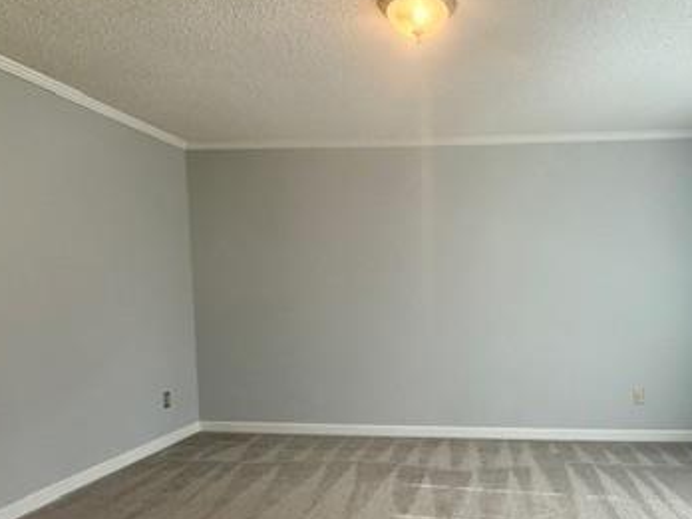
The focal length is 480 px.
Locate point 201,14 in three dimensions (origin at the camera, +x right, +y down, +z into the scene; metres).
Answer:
(-0.58, -1.05, 2.56)

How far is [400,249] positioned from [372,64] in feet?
5.34

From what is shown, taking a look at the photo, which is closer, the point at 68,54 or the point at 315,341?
the point at 68,54

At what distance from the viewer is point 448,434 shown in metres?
3.92

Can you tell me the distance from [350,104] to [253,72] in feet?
2.23

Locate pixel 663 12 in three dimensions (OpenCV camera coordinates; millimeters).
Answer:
(1435, -1100, 2106)

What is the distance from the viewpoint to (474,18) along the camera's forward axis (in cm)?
232

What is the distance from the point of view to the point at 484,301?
394 cm

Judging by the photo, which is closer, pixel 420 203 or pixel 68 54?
pixel 68 54

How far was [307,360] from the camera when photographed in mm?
4347

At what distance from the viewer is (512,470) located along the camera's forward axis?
3.06 m

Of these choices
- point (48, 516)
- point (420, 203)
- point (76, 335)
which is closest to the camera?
point (48, 516)

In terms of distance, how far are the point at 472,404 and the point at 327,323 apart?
145 cm

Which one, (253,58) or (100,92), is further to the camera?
(100,92)

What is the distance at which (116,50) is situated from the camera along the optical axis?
3.03 meters

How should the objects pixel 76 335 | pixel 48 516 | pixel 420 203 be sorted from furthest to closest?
1. pixel 420 203
2. pixel 76 335
3. pixel 48 516

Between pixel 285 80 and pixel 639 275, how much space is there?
294 cm

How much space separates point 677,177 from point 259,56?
10.3 feet

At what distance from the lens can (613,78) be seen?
279 centimetres

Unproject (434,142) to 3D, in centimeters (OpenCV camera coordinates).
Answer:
(78, -94, 415)

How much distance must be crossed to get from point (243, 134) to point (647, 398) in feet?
13.0

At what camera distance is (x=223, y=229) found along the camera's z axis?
4.64 metres

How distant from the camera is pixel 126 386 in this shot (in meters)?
3.85
